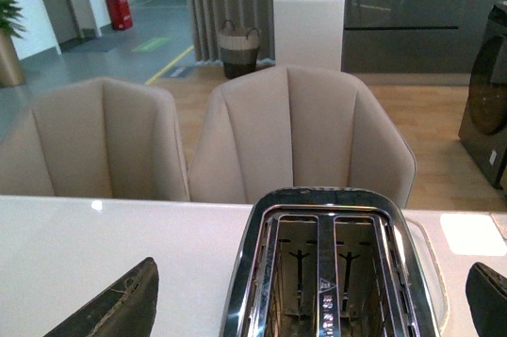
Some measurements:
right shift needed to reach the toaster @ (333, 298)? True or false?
true
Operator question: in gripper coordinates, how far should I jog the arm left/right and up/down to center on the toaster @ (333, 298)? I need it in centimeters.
right: 3.1, down: 14.1
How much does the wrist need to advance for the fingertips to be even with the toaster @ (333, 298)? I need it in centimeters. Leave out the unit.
12.6
